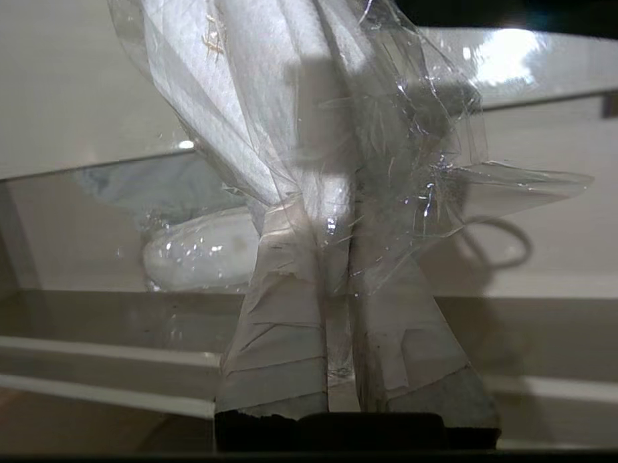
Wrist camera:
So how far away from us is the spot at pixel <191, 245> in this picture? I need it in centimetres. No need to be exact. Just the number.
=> 54
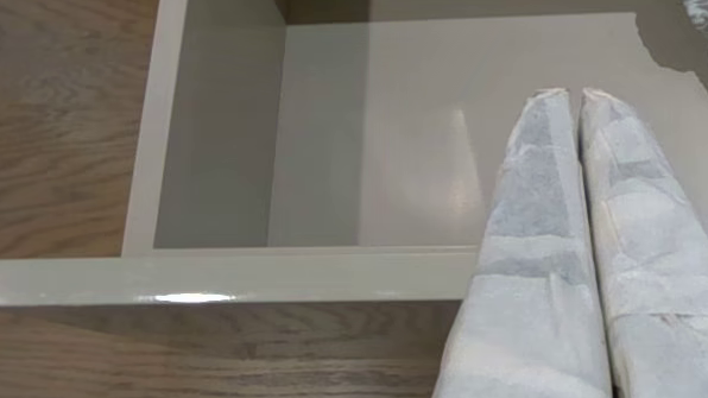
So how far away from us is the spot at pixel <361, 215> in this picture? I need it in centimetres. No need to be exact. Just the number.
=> 53
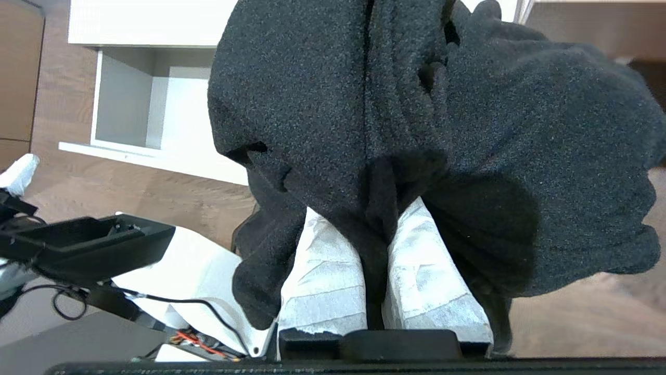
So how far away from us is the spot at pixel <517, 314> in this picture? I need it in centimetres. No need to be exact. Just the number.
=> 98
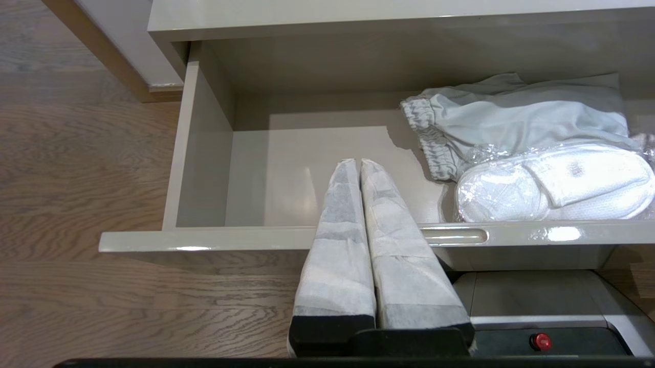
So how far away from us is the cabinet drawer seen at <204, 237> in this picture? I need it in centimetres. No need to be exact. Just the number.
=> 32
